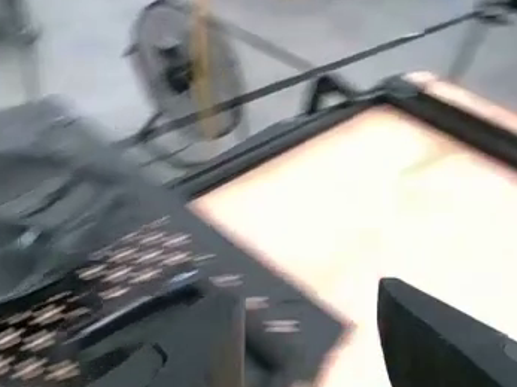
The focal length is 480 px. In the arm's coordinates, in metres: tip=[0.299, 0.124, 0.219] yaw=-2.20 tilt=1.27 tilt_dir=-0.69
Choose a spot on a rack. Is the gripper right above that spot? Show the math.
Rack: pixel (2, 346)
Going straight down, the gripper lands: below the image
Error right in the image ≈ -0.089 m
Error up in the image ≈ 0.028 m
Image right, in the arm's axes = (cos(yaw), sin(yaw)) = (cos(-2.20), sin(-2.20)) = (-0.589, -0.808)
Image up, in the arm's axes = (-sin(yaw), cos(yaw)) = (0.808, -0.589)
Move = error right × image right + error up × image up = -0.089 × (-0.589, -0.808) + 0.028 × (0.808, -0.589) = (0.075, 0.055) m
New position = tip + move = (0.299, 0.124) + (0.075, 0.055) = (0.374, 0.179) m
Distance to move = √(0.075² + 0.055²) = 0.093 m
Lined up (within 0.02 m)? 0.093 ≥ 0.02, so no
